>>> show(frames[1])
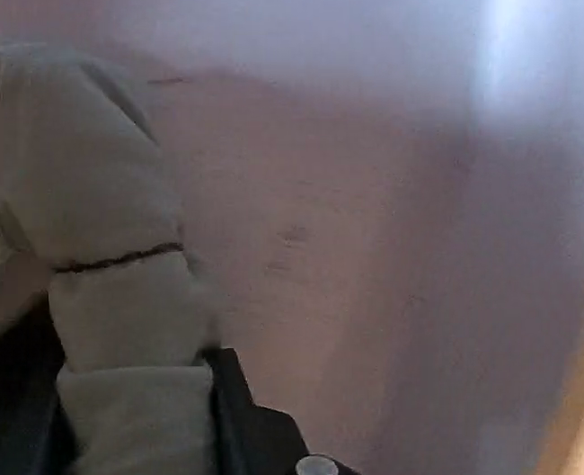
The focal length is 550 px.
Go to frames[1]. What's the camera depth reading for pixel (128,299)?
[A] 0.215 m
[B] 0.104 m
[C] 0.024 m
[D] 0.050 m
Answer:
B
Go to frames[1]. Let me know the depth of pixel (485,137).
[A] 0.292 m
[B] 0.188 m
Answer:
B
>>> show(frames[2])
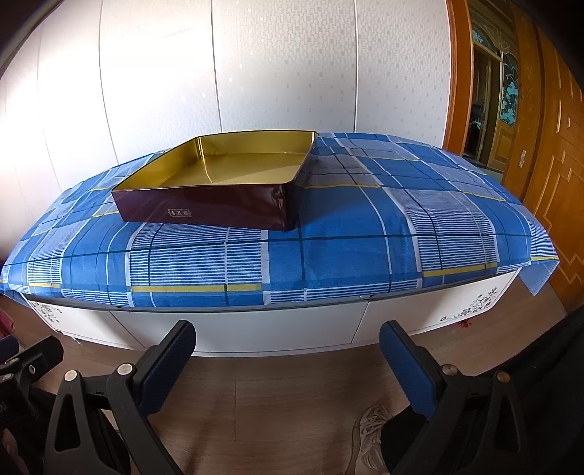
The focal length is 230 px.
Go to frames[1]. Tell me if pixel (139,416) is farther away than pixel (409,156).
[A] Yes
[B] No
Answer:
B
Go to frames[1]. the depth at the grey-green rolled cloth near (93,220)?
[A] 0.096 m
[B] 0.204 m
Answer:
A
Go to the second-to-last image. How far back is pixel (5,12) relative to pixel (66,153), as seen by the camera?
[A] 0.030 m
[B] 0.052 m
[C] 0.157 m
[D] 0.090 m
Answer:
B
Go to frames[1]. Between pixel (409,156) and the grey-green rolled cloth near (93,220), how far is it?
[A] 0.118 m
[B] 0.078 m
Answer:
A
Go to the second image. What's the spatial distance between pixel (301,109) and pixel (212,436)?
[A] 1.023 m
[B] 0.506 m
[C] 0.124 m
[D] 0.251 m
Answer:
A
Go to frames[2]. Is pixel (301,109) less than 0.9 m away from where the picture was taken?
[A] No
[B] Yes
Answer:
B
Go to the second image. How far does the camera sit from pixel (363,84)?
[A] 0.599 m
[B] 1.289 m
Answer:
A
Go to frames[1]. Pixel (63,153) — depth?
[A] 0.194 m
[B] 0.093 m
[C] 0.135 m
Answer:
B
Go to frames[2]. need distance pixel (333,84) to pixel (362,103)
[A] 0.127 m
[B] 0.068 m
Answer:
A
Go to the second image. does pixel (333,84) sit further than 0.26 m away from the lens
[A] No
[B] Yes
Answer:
B
